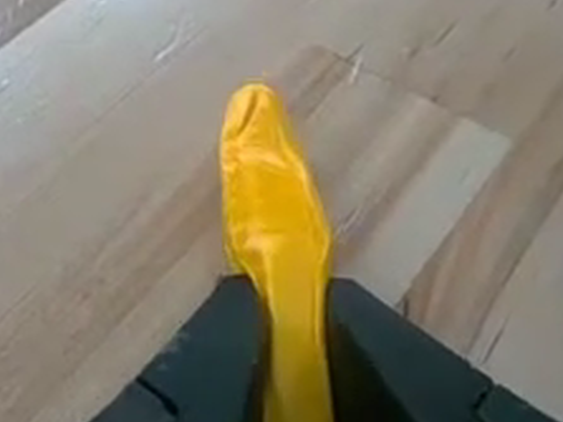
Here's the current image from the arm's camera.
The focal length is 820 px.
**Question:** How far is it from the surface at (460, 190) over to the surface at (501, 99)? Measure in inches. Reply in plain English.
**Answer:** The real-world distance between the surface at (460, 190) and the surface at (501, 99) is approximately 0.9 in.

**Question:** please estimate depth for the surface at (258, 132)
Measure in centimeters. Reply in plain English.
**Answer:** The surface at (258, 132) has a depth from the camera of 12.1 cm.

